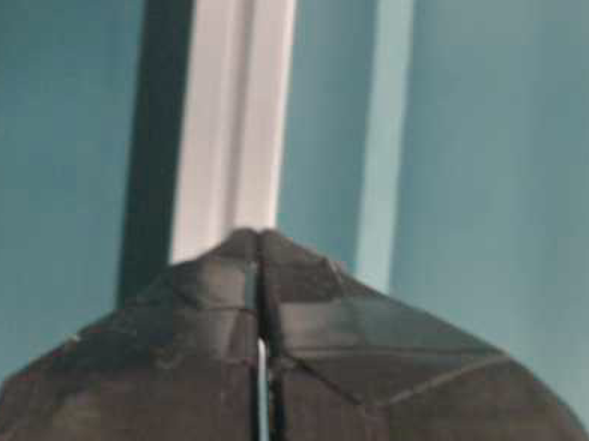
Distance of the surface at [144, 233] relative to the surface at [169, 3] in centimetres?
8.0 cm.
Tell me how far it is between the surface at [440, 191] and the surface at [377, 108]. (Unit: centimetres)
3.6 cm.
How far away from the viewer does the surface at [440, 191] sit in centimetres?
33.3 cm.
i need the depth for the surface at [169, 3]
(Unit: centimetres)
33.0 cm.
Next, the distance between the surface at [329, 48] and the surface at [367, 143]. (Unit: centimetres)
3.5 cm.
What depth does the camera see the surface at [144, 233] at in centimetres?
32.9 cm.
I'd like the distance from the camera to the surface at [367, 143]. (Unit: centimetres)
33.1 cm.
